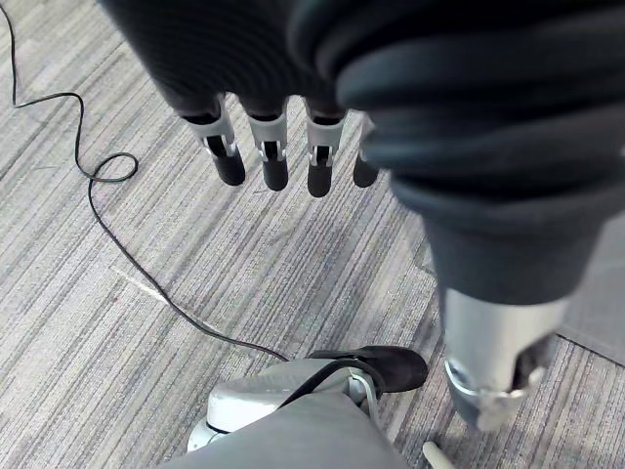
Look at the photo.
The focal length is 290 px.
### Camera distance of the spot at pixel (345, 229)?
54.5 cm.

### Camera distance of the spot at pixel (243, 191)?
57.6 cm.

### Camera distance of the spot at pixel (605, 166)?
6.2 cm.

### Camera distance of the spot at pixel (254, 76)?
6.6 cm.

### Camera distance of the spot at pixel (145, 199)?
58.2 cm.

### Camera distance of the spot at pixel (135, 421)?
47.0 cm.

